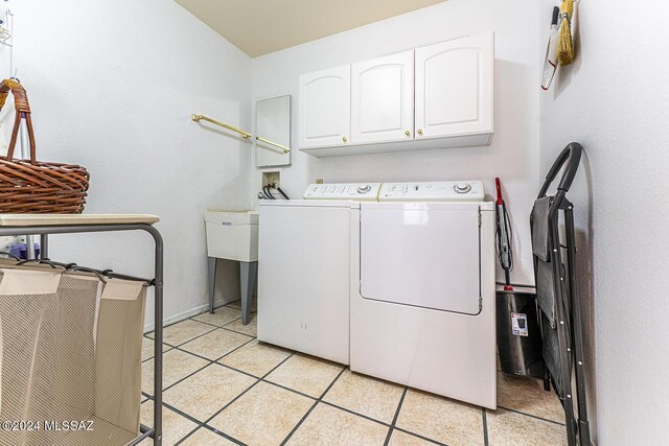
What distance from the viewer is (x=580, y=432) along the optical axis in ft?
2.81

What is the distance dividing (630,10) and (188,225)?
2551 millimetres

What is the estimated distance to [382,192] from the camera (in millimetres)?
1852

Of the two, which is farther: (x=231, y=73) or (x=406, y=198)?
(x=231, y=73)

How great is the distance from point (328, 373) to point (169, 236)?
1.51 metres

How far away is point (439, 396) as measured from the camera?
4.49ft

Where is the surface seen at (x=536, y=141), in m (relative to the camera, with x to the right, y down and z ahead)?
(1.31, -0.53, 1.77)

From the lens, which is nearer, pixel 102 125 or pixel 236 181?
pixel 102 125

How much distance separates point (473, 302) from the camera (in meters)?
1.27

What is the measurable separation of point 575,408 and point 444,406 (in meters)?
0.50

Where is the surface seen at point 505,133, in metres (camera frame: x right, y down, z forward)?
(1.15, -0.60, 1.84)

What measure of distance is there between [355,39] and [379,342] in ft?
7.61

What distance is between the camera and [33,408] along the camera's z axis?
2.50ft

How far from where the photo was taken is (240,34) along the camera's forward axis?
2.40 meters

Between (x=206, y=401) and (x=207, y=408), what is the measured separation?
54 mm

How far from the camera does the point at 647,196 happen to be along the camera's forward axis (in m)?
0.70

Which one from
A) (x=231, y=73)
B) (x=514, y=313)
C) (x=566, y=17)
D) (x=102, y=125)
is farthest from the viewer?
(x=231, y=73)

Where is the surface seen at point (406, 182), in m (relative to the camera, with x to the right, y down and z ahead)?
(0.54, -0.31, 2.05)

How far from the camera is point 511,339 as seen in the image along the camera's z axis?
4.66 feet

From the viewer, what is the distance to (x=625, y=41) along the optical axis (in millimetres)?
795

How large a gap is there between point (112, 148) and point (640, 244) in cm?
248

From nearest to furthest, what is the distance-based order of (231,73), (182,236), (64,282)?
(64,282) → (182,236) → (231,73)

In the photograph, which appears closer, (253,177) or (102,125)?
(102,125)
